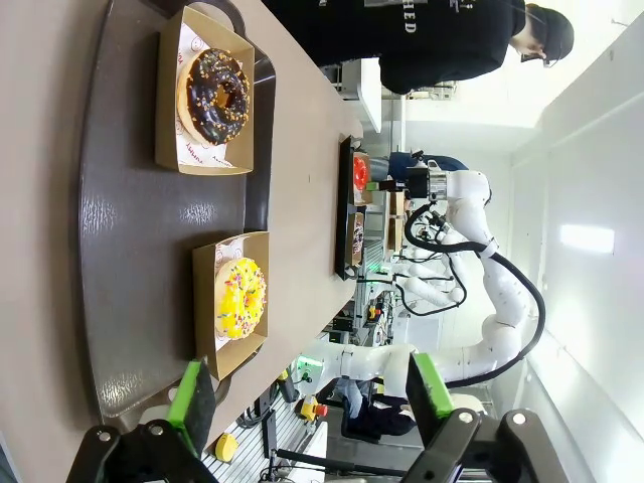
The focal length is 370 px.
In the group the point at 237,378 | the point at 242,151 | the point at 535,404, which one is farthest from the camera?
the point at 535,404

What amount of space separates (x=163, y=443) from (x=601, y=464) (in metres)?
2.84

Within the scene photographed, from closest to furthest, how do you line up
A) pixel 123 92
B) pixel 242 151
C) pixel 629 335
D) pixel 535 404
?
1. pixel 123 92
2. pixel 242 151
3. pixel 629 335
4. pixel 535 404

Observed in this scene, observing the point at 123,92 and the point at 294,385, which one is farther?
the point at 294,385

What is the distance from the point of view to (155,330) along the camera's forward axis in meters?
0.30

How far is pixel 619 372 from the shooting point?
5.648 ft

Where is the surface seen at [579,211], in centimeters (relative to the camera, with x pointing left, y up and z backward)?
(-220.9, 29.3, -257.5)

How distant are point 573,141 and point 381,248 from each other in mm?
2077

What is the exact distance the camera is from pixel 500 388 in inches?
155.82

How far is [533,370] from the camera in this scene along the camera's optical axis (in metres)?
3.17

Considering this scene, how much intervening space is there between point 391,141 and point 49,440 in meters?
3.84

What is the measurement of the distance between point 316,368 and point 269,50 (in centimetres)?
93.8

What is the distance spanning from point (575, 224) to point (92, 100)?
11.163ft

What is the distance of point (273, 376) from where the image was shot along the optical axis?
0.58 metres

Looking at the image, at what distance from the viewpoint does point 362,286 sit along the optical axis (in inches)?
104.41

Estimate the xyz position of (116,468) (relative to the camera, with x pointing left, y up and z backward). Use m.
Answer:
(0.058, -0.062, -0.077)

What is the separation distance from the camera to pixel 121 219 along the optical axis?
252mm

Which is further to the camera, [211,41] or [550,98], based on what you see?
[550,98]

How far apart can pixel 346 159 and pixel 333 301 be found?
0.37m

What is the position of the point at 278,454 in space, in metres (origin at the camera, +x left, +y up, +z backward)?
(0.106, -0.508, -0.785)

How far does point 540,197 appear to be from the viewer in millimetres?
3403

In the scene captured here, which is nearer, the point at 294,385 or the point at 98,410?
the point at 98,410

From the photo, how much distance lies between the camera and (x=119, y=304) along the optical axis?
10.02 inches
